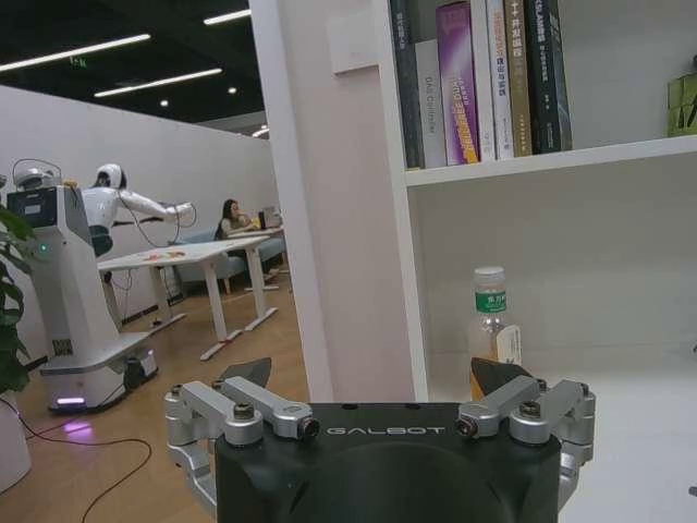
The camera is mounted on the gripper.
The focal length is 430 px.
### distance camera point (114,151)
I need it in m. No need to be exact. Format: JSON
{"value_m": 4.5}

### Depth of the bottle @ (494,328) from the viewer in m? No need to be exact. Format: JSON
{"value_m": 0.6}

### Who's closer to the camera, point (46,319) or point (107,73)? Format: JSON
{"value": "point (46,319)"}

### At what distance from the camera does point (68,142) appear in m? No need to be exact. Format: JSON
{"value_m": 3.9}

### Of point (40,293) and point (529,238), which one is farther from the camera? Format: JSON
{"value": "point (40,293)"}

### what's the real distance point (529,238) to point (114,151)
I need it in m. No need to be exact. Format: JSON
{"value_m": 4.8}

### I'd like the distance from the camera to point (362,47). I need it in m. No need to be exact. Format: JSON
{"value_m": 0.7}

